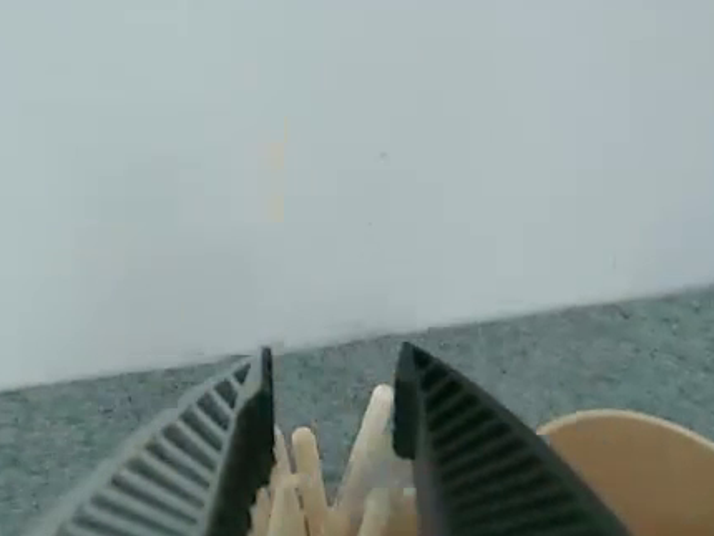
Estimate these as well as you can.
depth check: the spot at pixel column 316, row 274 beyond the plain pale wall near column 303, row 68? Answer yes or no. yes
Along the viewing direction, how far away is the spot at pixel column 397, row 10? 36.8 cm
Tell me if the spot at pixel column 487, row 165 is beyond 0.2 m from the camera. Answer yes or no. yes
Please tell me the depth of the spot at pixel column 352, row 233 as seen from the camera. 44.7 cm
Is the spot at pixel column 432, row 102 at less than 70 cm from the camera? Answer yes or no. yes
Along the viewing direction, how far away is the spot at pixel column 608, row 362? 53.2 cm
